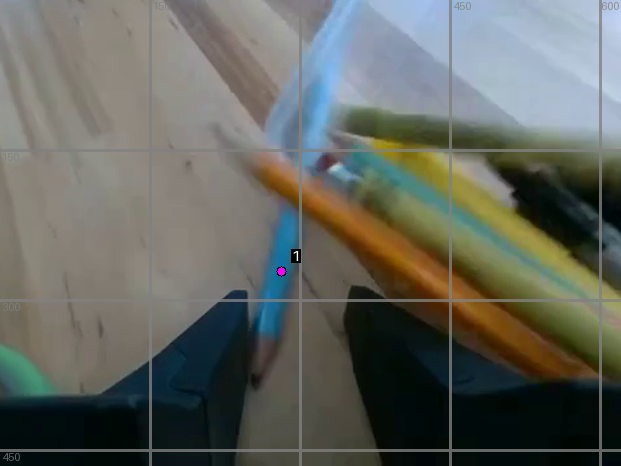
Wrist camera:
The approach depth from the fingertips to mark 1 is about 0.9 cm.
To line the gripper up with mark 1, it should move 0.4 cm to the left and 0.5 cm up.
